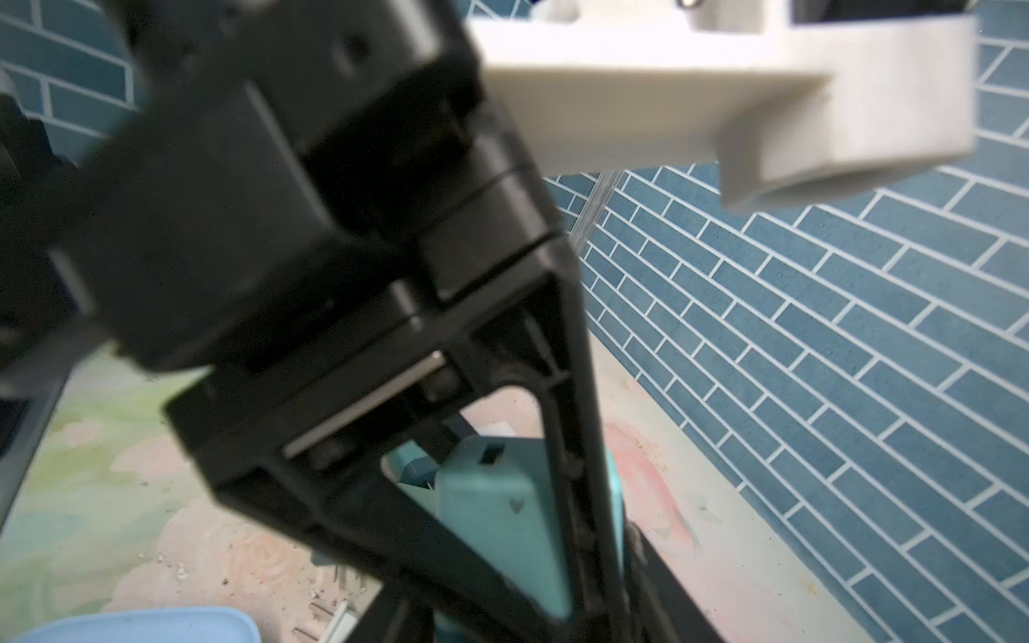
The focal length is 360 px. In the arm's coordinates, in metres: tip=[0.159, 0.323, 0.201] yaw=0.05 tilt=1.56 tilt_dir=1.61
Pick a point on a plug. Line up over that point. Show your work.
Plug: pixel (501, 517)
Spot straight below the gripper: below the image
Offset right in the image ≈ -0.014 m
Offset up in the image ≈ -0.011 m (measured parallel to the ground, though from here the point appears above the landing spot)
Image right, in the arm's axes = (cos(yaw), sin(yaw)) = (cos(0.05), sin(0.05)) = (0.999, 0.050)
Image up, in the arm's axes = (-sin(yaw), cos(yaw)) = (-0.050, 0.999)
Move = offset right * image right + offset up * image up = -0.014 * (0.999, 0.050) + (-0.011) * (-0.050, 0.999) = (-0.013, -0.012) m
Target = tip + move = (0.159, 0.323) + (-0.013, -0.012) = (0.146, 0.311) m
Length of the move = sqrt((-0.013)^2 + (-0.012)^2) = 0.018 m
Lined up to begin with (within 0.02 m)? 0.018 < 0.02, so yes
